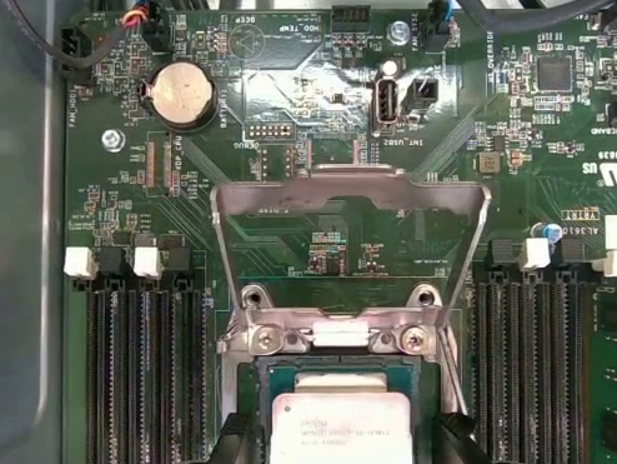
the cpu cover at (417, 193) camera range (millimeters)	162
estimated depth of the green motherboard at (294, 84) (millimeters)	165
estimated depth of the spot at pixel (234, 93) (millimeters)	165
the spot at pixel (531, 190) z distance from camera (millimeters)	162
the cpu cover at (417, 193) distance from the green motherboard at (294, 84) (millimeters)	54
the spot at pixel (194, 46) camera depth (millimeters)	166
